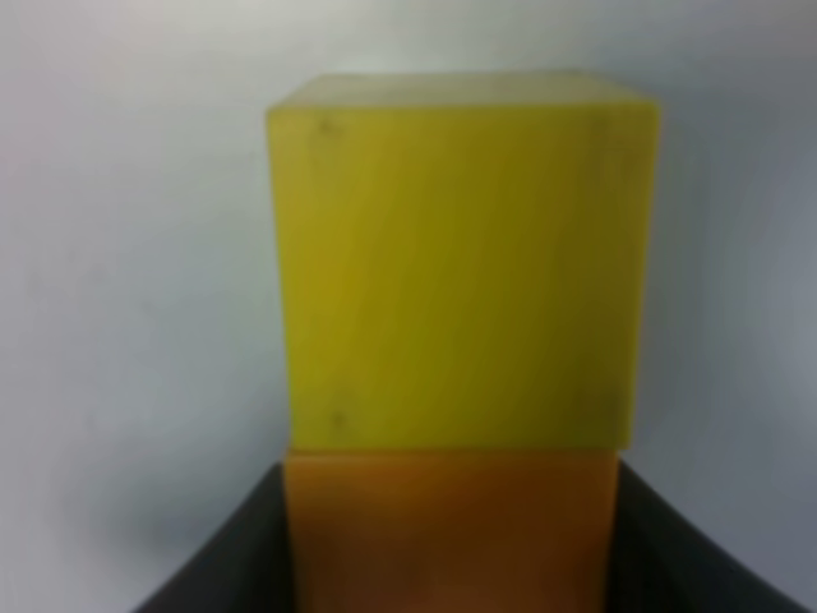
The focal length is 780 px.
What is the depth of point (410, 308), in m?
0.097
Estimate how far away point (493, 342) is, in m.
0.099
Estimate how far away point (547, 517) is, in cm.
10.7
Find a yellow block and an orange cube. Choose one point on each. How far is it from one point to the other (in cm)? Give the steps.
Yellow block: at (464, 213), depth ≈ 9.3 cm
Orange cube: at (441, 530), depth ≈ 10.8 cm
Gap across the image ≈ 4.2 cm
Depth gap = 10.8 - 9.3 = 1.5 cm
Straight-line distance = √(gap across the image² + depth gap²) = √(4.2² + 1.5²) = 4.5 cm
